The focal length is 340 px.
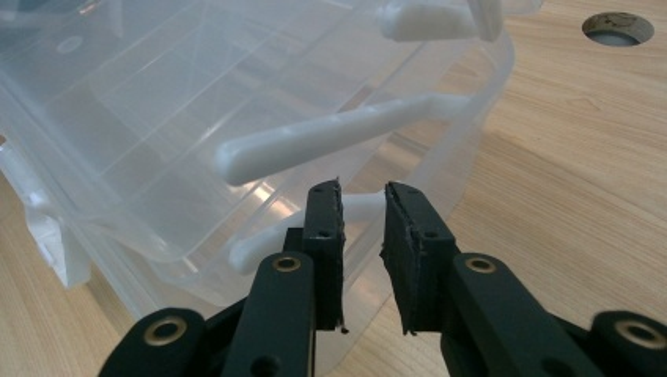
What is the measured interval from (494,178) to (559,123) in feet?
0.227

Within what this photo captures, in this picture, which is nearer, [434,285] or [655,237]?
[434,285]

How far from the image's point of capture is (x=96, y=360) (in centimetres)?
20.6

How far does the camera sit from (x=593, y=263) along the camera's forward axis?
18.8 cm

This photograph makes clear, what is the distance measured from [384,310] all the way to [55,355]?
0.206 meters

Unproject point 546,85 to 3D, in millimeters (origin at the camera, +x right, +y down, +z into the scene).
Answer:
(168, -81, 267)

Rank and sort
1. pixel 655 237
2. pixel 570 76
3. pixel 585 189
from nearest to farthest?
1. pixel 655 237
2. pixel 585 189
3. pixel 570 76

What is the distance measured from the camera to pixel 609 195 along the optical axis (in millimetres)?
208

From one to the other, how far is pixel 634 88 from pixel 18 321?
464mm

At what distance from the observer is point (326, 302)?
7.8cm

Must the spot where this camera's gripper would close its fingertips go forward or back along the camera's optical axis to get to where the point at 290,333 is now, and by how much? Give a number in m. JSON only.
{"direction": "back", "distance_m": 0.059}

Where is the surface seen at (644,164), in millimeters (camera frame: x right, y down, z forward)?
(197, -15, 215)

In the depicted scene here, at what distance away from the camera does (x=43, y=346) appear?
21.7cm

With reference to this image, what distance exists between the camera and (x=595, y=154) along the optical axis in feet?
0.739

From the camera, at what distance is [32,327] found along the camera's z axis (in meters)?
0.225

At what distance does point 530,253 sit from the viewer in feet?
0.646

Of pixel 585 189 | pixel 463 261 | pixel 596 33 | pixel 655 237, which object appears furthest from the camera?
pixel 596 33

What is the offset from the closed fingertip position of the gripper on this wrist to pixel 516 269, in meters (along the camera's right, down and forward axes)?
(0.096, 0.040, 0.081)

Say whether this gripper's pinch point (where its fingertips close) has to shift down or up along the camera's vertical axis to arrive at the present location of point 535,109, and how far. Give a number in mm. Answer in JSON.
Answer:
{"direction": "up", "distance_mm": 66}

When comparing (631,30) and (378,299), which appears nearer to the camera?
(378,299)

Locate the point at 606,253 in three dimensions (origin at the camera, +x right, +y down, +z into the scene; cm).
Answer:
(15.3, 3.7, 18.9)

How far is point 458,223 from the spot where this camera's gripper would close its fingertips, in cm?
12.6

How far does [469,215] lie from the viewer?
217mm

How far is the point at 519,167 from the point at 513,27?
0.164 meters

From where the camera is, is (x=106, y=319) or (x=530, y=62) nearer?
(x=106, y=319)

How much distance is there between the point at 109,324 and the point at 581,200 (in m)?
0.307

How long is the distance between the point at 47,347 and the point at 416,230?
259mm
